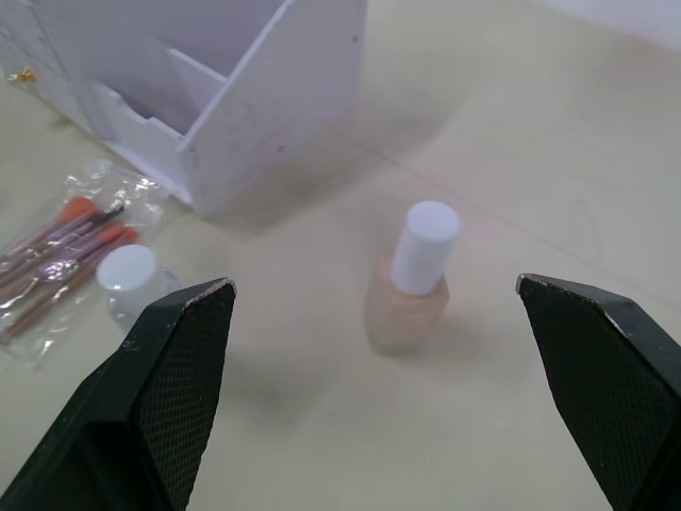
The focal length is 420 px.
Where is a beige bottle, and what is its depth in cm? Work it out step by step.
Location: (408, 298)
Opposite edges: (377, 266), (448, 292)
Size in pixels = √((448 - 377)² + (292 - 266)²) = 76 px
Actual size ≈ 3.8 cm
Depth = focal length · actual size / size in pixels = 420 · 3.8 / 76 = 21.0 cm
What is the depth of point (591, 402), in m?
0.07
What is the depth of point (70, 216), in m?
0.29
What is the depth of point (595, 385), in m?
0.07
